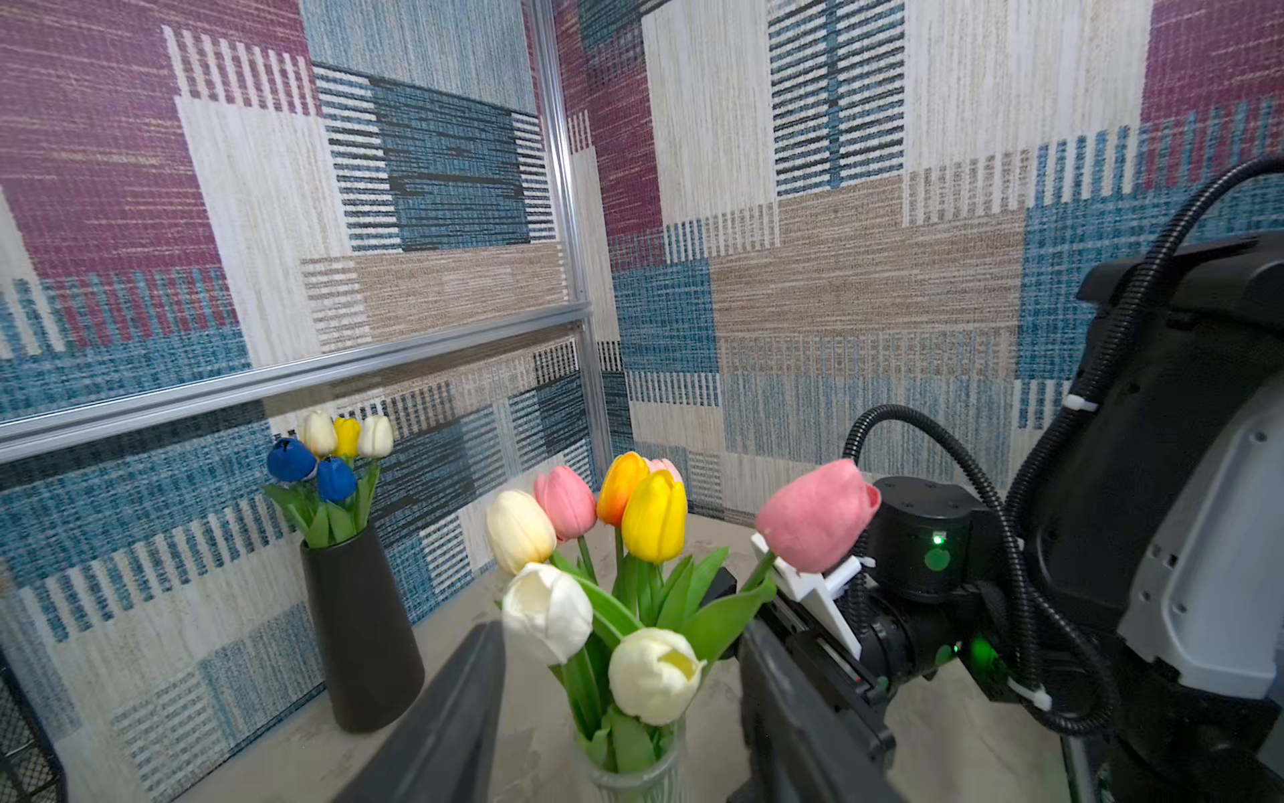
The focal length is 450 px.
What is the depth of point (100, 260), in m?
0.433
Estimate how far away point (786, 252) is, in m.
0.685
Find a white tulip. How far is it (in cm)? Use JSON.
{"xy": [653, 673], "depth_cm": 17.9}
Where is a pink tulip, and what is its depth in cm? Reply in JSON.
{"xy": [813, 520], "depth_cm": 16.6}
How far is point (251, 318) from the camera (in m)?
0.531
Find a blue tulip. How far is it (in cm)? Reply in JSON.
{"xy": [291, 464], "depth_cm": 42.8}
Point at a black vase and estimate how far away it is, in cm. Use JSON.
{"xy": [372, 662], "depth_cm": 50.1}
